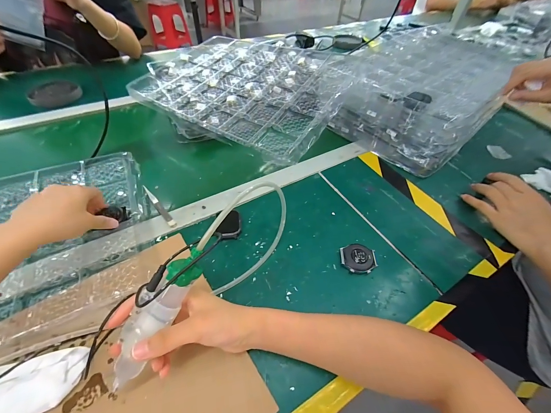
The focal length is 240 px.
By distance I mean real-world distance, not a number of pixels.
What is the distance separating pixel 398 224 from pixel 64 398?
47.7cm

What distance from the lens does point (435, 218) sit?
0.409m

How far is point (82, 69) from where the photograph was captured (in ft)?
2.485

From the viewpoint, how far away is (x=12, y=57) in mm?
712

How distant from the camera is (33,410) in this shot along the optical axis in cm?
22.2

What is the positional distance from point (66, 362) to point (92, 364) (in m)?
0.025

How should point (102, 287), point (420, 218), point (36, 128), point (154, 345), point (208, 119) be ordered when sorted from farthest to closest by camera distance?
1. point (36, 128)
2. point (208, 119)
3. point (420, 218)
4. point (102, 287)
5. point (154, 345)

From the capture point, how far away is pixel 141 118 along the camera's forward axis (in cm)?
61.3

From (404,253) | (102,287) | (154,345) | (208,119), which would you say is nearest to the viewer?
(154,345)

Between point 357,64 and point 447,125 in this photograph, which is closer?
point 447,125

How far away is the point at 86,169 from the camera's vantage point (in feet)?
1.447

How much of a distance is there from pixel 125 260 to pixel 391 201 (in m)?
0.440

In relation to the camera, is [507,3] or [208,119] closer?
[208,119]

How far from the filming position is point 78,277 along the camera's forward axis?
1.036 ft

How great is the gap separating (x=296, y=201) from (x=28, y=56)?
0.974 meters

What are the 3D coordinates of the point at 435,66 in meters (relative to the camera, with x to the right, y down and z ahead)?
(0.383, -0.337, 0.565)

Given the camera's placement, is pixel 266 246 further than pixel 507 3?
No

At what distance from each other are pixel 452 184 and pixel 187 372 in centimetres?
53.8

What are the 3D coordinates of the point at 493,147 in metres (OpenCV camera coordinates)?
(0.499, -0.136, 0.539)

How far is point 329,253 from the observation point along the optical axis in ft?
1.183

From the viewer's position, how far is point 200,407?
23.9 cm

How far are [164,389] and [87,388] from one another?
80 millimetres

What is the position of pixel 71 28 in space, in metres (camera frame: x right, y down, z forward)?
(-0.582, -0.508, 0.672)
